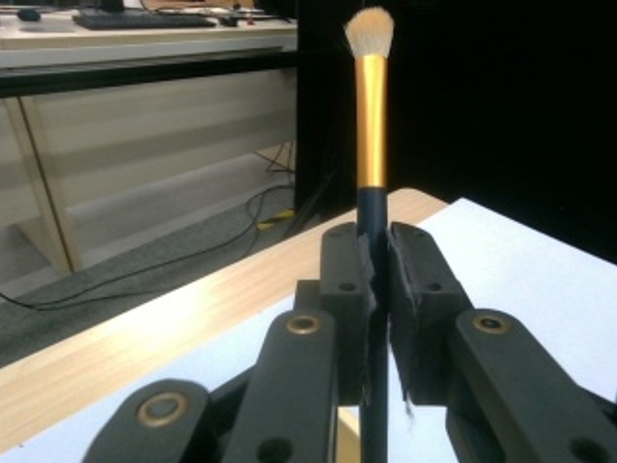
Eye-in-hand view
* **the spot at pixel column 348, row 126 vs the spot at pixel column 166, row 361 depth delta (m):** 1.15
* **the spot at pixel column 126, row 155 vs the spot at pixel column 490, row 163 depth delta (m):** 0.26
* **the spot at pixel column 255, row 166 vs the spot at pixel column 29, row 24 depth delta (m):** 0.98
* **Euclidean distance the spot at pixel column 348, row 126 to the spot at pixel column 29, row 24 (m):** 1.00
